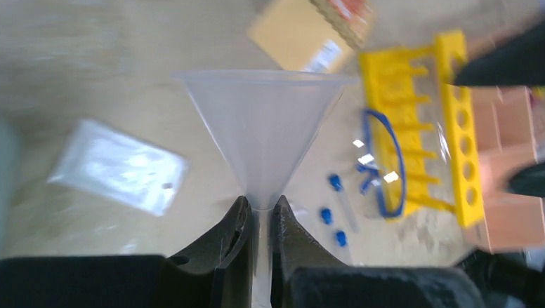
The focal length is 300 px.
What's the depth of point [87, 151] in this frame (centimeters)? 26.6 centimeters
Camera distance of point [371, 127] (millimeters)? 399 millimeters
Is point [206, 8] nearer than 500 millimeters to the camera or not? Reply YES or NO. YES
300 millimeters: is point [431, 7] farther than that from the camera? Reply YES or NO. YES
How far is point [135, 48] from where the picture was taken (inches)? 10.9 inches
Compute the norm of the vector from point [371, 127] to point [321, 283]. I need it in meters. 0.392 meters
